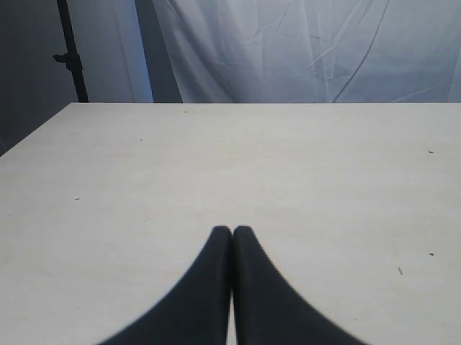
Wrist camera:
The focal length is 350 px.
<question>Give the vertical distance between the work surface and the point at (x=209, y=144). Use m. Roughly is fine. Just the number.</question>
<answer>0.00</answer>
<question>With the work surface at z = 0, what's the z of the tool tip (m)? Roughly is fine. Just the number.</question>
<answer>0.17</answer>
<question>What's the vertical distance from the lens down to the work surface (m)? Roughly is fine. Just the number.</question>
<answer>0.26</answer>
